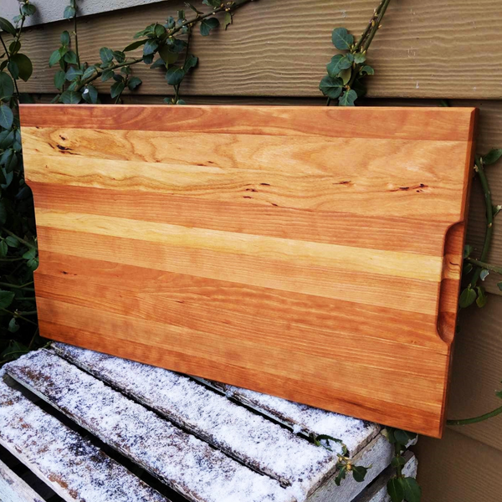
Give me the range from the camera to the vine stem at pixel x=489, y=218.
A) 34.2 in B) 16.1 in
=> A) 34.2 in
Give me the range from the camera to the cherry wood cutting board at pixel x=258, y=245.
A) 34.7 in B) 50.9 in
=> A) 34.7 in
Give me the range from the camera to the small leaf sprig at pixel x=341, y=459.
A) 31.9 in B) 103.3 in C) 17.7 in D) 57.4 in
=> A) 31.9 in
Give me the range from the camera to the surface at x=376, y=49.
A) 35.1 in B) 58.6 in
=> A) 35.1 in
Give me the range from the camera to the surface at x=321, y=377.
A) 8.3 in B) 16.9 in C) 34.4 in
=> C) 34.4 in
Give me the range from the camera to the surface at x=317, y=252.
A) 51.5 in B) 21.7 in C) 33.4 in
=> C) 33.4 in
